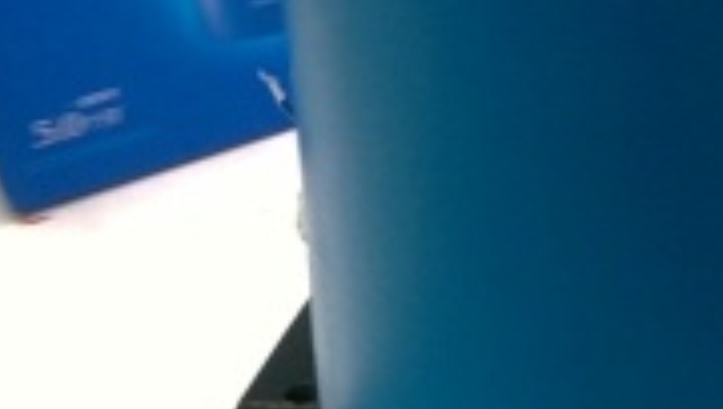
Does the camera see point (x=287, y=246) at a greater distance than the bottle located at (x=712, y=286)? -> yes
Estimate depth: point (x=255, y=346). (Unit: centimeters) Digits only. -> 28.2
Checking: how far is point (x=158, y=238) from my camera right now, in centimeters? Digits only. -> 35.0
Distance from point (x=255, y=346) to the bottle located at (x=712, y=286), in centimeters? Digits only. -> 24.9
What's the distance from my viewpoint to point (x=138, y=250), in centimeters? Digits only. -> 34.5
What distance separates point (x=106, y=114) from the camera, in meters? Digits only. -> 0.377
